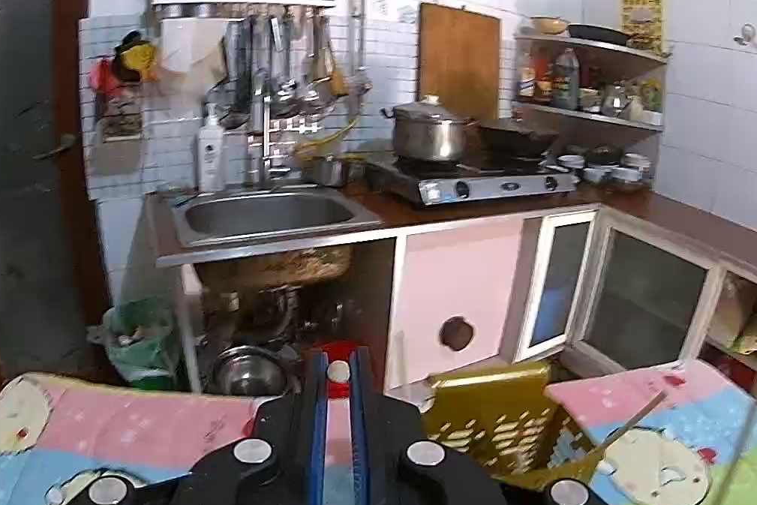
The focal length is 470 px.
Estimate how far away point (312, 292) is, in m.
1.62
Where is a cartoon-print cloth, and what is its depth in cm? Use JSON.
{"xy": [668, 497], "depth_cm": 34.8}
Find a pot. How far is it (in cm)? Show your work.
Pixel: (426, 131)
Edge pixels: (392, 143), (468, 120)
Apparent size = √((468 − 392)² + (143 − 120)²) = 79 px
True size ≈ 25.0 cm
Depth = focal length × true size ÷ apparent size = 470 × 25.0 ÷ 79 = 148.7 cm
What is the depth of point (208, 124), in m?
1.40
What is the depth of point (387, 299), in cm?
129.4
